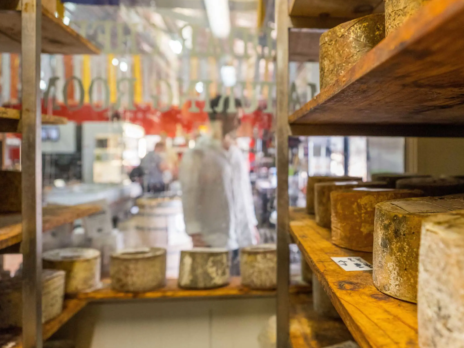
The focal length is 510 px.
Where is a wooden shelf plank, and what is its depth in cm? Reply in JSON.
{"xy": [182, 293], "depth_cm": 280.2}
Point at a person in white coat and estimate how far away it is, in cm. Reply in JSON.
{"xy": [218, 188], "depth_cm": 354.6}
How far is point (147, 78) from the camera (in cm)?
327.1
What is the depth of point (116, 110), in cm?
327.5
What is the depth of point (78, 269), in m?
2.749
